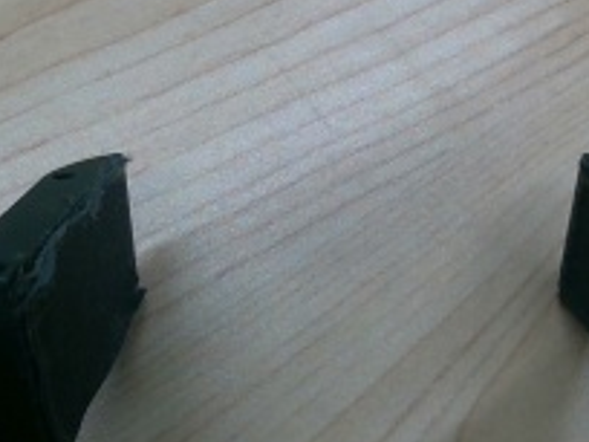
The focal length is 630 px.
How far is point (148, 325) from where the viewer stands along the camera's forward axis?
0.333 feet

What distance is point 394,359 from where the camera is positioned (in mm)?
98

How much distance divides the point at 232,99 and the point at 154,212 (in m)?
0.03

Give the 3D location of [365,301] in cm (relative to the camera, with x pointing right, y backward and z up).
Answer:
(1.2, -10.2, -1.3)

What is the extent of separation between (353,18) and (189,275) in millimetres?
63

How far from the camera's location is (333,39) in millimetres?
125

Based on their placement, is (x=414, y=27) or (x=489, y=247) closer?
(x=489, y=247)

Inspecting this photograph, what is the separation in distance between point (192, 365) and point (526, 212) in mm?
62

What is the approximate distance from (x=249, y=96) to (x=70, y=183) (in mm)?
50

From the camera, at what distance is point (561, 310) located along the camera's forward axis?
10.2 cm

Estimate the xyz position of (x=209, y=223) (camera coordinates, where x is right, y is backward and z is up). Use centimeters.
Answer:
(-1.5, -10.8, 0.0)

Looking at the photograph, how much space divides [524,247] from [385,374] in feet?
0.11

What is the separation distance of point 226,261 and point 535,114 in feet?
0.21

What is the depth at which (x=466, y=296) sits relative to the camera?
10.2 centimetres

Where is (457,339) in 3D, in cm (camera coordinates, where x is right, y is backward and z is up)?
(2.6, -9.9, -1.9)

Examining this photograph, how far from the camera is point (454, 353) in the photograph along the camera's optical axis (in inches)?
3.86

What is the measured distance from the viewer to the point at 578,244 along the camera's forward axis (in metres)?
0.09

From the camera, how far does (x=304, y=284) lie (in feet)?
0.34

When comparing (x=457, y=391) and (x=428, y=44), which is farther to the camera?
(x=428, y=44)

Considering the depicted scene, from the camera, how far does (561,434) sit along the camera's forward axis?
3.64 inches
